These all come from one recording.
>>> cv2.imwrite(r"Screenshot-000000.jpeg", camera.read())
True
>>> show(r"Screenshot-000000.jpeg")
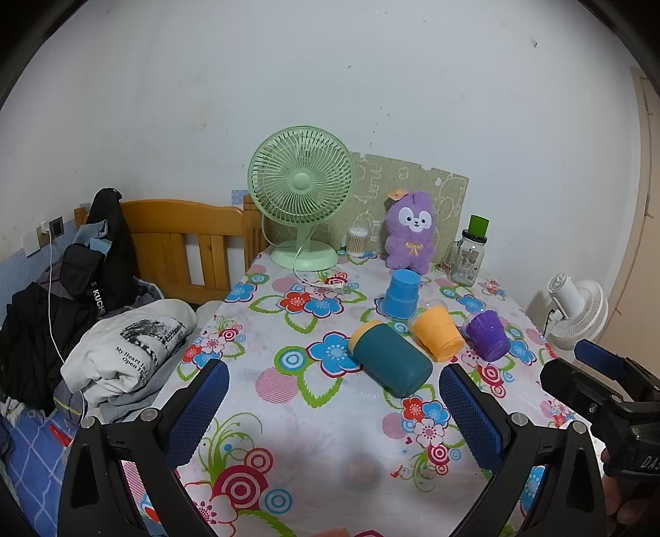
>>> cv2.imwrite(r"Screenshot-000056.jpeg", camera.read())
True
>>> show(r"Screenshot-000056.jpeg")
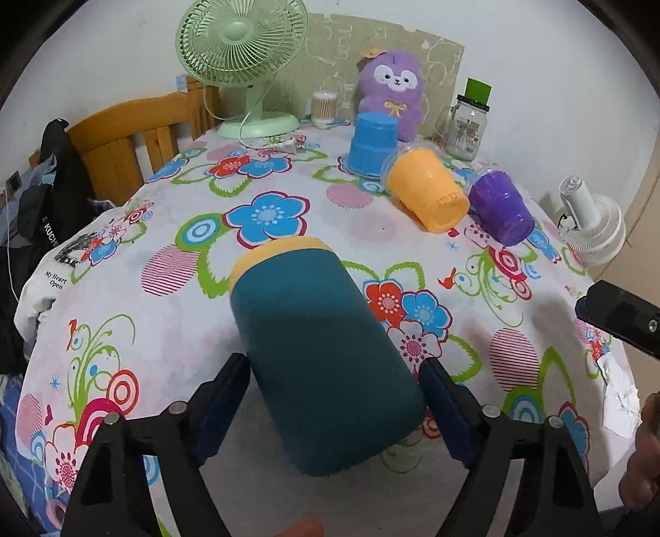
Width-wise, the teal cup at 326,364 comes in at 5.9 cm.
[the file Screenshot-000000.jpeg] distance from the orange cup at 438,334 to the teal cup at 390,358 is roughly 10.4 cm
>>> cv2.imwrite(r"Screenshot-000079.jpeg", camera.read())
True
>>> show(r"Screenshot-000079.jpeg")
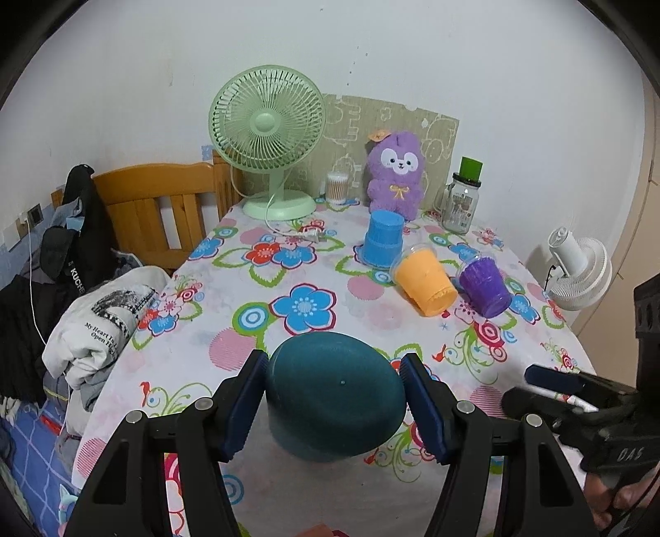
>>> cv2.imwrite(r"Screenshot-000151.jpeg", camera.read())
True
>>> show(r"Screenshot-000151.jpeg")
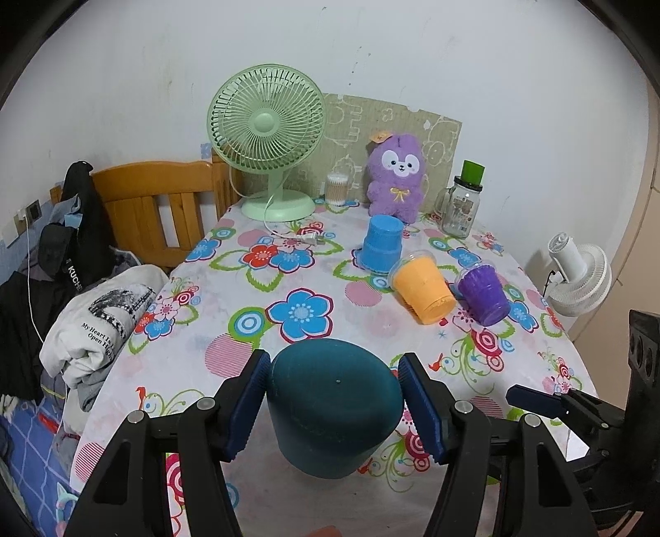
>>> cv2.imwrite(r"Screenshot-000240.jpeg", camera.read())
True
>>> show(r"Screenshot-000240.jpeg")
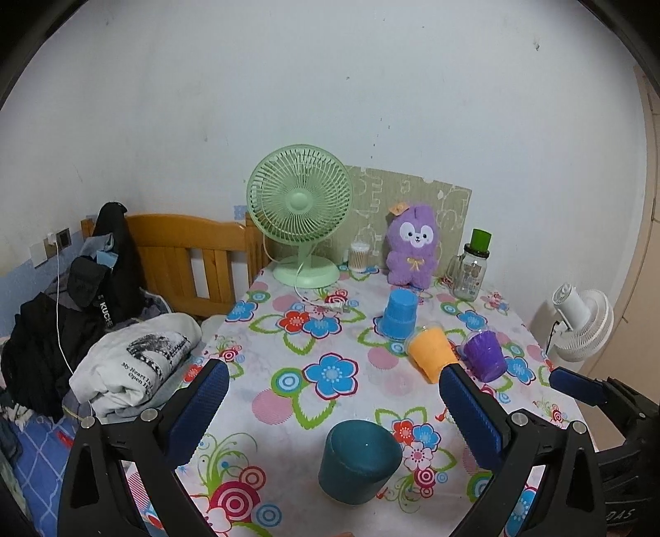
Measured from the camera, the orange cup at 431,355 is 35.7 cm away.
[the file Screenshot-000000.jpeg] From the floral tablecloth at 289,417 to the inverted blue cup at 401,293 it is 27.8 cm.
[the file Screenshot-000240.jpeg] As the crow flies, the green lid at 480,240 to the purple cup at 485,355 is 32.3 cm.
